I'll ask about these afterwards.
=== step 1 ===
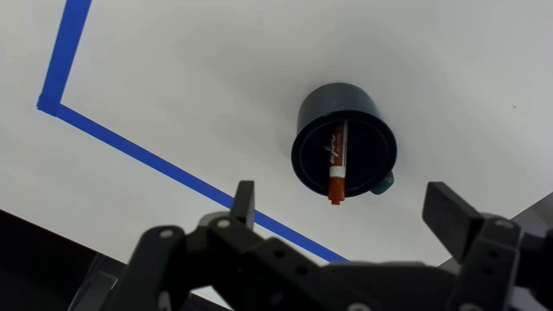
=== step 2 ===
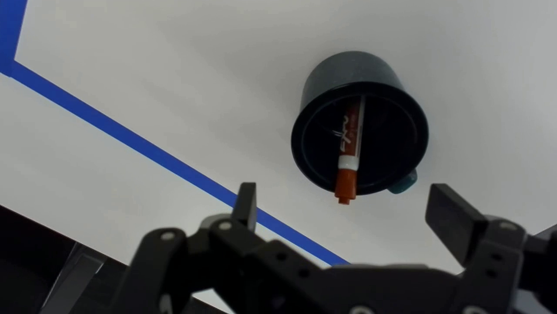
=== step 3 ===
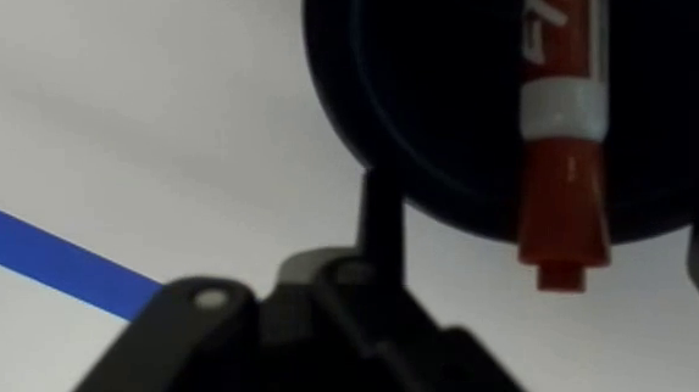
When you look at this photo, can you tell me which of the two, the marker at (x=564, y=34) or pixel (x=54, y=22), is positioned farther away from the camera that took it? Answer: That's pixel (x=54, y=22).
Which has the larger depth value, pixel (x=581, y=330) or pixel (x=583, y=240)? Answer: Pixel (x=581, y=330) is the farther one.
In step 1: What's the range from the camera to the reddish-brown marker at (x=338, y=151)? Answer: Depth: 12.6 inches.
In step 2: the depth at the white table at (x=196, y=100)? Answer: Roughly 13.4 inches from the viewpoint.
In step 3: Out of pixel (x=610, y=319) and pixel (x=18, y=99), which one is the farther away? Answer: Pixel (x=610, y=319) is further away.
